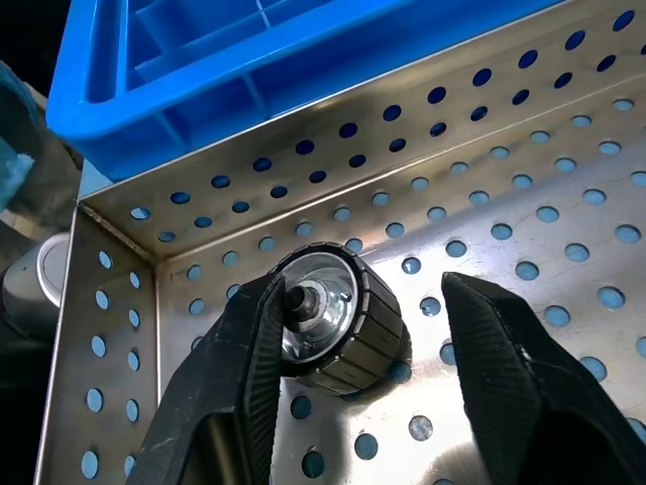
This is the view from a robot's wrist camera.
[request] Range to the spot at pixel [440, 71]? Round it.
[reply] 0.12 m
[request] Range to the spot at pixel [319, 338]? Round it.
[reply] 0.10 m
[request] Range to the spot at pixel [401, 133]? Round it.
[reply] 0.13 m
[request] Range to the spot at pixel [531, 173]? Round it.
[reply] 0.13 m
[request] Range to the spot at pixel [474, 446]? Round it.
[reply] 0.10 m
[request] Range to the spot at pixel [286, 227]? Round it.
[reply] 0.15 m
